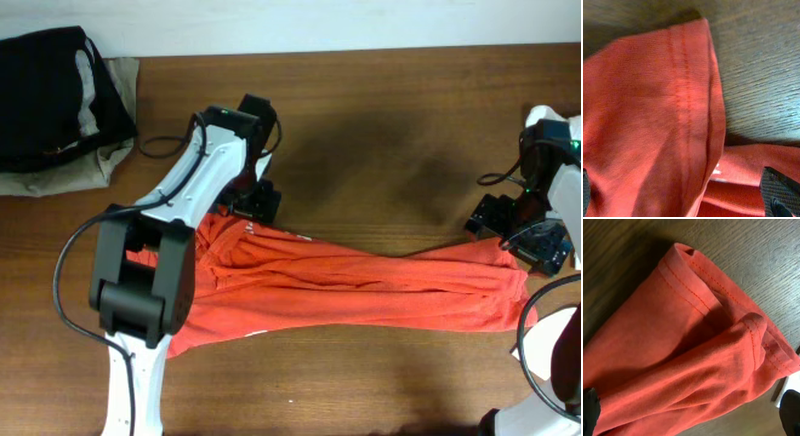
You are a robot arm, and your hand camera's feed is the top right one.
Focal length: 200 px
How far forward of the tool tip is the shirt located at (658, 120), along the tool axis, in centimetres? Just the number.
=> 1.7
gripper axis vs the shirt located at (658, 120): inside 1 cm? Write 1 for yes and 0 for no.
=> 0
